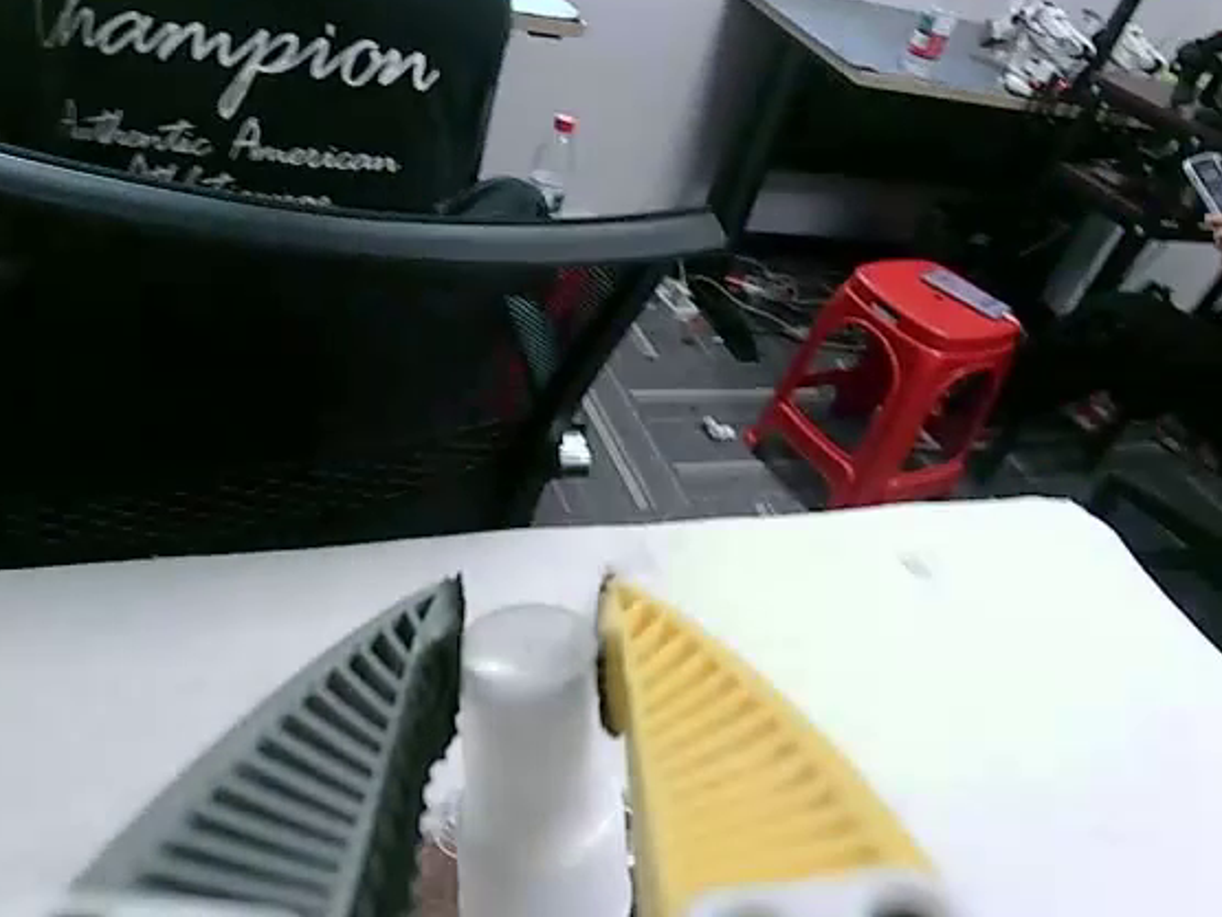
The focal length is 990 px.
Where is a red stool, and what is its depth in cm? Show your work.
Location: (893, 368)
Endpoints: (828, 496), (958, 276)
Size in the image = sqrt((958 - 828)^2 + (496 - 276)^2) = 256 px
Real size ≈ 48.4 cm
Distance from the camera = focal length * real size / size in the image = 990 * 48.4 / 256 = 187.2 cm
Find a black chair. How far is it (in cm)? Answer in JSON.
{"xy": [258, 348], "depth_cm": 67.0}
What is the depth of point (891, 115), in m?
2.369
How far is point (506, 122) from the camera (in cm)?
224.7
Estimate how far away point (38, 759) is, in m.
0.448
